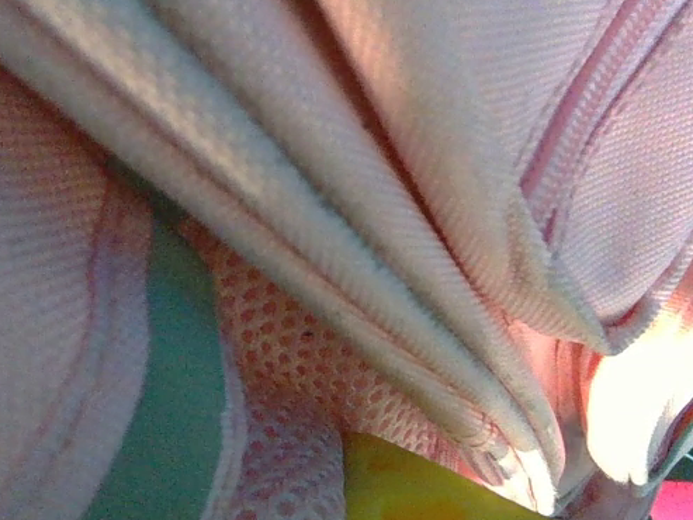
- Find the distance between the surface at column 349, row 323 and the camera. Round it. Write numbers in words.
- three inches
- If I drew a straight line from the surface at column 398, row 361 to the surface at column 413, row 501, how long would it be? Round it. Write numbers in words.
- one inch
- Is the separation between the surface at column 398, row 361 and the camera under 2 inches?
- no
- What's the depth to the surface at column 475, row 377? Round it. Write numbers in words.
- four inches
